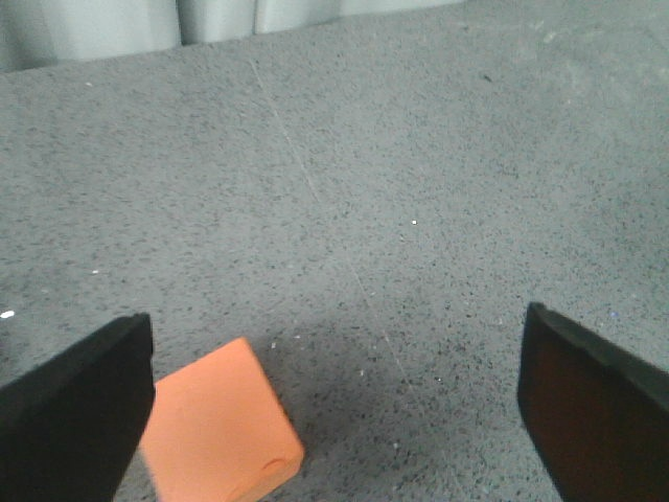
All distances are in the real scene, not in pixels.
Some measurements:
straight-line distance the point at (x=363, y=245) to the point at (x=625, y=139): 270 millimetres
straight-line distance the point at (x=408, y=457) to the point at (x=590, y=304): 170 millimetres
straight-line distance the point at (x=316, y=480) to the point at (x=267, y=458): 66 millimetres
the point at (x=359, y=351) distance from viewpoint: 315 millimetres
range delta the point at (x=408, y=457) minus the point at (x=267, y=458): 66 millimetres
